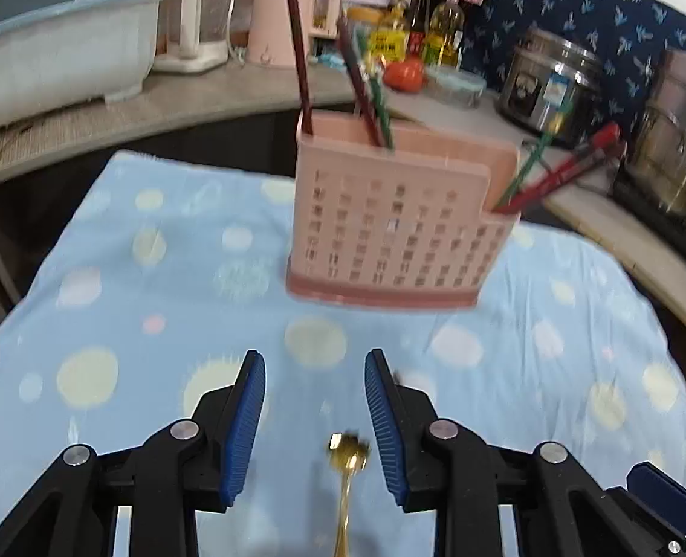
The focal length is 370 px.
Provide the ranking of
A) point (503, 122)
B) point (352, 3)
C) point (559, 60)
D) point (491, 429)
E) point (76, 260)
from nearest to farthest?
1. point (491, 429)
2. point (76, 260)
3. point (559, 60)
4. point (503, 122)
5. point (352, 3)

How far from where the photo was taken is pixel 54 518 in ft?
0.150

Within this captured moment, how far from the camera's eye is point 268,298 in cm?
31.8

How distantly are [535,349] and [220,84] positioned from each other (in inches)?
24.68

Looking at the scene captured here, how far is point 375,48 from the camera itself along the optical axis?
0.835 m

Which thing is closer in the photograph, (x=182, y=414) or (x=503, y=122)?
(x=182, y=414)

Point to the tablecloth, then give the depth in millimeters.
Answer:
[168, 293], 296 millimeters

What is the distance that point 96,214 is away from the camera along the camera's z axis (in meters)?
0.338

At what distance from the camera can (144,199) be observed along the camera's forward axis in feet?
1.208

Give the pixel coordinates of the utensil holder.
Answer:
[395, 227]

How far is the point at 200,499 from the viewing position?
0.209 ft

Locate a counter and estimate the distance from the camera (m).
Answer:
(102, 124), 0.400 m

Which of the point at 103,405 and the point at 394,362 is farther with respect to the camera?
the point at 394,362

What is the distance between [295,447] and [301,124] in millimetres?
234

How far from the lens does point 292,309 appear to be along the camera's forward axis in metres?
0.313

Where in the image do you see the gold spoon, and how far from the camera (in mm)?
(344, 511), 200 mm

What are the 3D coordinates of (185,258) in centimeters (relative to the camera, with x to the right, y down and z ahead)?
(-14.8, -1.8, 32.9)

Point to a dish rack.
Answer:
[42, 46]

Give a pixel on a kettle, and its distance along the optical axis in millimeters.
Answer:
(271, 16), 634 millimeters

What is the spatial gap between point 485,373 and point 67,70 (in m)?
0.638

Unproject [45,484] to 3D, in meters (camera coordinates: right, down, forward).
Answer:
(-0.060, 0.044, 0.049)

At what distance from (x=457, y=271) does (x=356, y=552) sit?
234 mm

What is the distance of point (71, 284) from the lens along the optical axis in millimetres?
272
